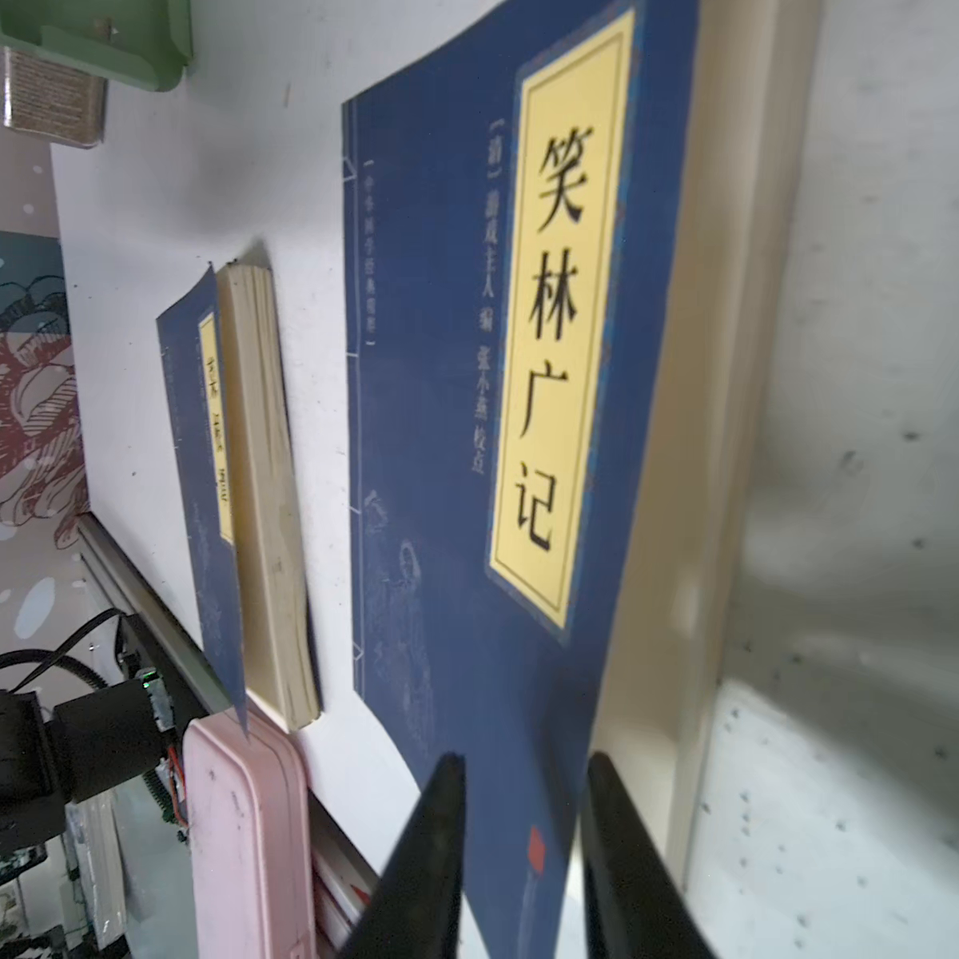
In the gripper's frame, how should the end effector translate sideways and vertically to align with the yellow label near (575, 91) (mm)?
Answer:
10 mm right and 100 mm up
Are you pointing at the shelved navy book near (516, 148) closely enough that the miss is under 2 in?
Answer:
no
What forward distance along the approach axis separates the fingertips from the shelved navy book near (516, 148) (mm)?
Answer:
59 mm
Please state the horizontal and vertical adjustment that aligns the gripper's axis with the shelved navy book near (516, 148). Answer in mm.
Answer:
1 mm right and 93 mm up
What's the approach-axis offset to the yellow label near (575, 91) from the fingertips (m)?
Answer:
0.046 m
